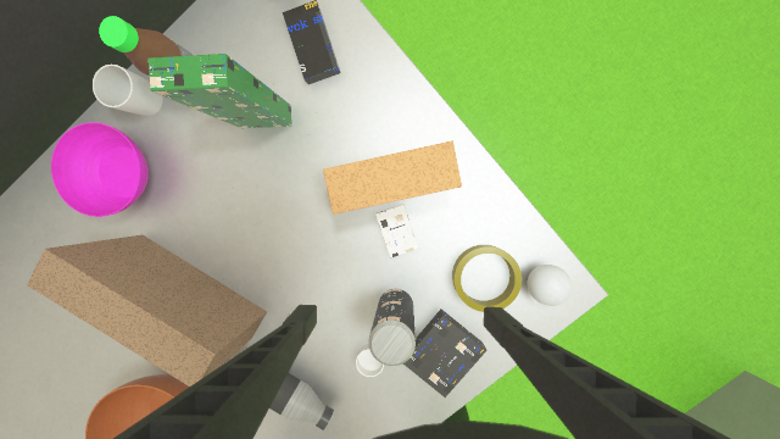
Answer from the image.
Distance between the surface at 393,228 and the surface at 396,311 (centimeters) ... 13cm
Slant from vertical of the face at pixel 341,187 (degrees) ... 90 deg
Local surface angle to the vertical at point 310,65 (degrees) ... 90 deg
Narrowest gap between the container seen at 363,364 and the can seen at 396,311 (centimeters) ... 4cm
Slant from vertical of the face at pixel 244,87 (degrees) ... 0 deg
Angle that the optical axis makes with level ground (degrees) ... 85 deg
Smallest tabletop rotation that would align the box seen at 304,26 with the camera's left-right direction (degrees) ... 72 deg
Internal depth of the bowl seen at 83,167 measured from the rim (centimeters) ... 4cm
